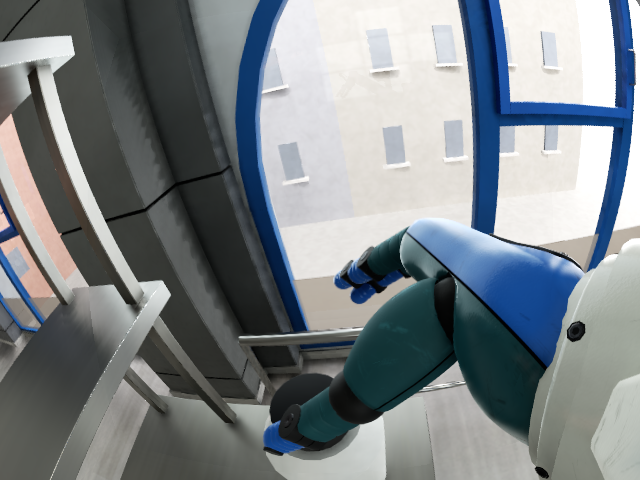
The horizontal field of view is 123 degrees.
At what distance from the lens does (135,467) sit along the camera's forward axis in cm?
42.4

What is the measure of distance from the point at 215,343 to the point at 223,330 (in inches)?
3.26

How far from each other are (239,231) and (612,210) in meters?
1.870

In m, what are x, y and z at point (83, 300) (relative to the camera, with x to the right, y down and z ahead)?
(-0.393, 0.101, 0.377)

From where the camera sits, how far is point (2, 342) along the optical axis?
219.4 centimetres

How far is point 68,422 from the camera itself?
0.600 ft

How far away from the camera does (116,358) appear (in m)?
0.268

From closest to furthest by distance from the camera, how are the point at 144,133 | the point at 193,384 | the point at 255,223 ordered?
the point at 193,384, the point at 144,133, the point at 255,223

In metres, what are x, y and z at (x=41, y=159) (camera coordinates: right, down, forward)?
(-1.083, -0.313, 0.764)

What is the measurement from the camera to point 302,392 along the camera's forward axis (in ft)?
0.894

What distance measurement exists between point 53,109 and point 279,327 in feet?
4.385

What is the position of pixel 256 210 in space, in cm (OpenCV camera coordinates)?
(-25.8, -12.0, 118.7)

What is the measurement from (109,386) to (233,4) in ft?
3.650

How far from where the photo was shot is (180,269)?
1016 mm

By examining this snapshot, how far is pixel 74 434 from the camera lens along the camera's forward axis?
176 millimetres

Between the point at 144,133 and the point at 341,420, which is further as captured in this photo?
the point at 144,133

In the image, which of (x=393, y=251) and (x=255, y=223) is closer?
(x=393, y=251)

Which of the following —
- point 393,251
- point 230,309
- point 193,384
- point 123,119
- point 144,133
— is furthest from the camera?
point 230,309

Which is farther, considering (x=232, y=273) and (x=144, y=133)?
(x=232, y=273)

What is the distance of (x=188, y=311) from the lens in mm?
1092

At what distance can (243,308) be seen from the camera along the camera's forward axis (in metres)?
1.363

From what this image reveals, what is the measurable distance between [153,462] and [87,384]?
396 millimetres

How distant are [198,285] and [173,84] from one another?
2.533 feet
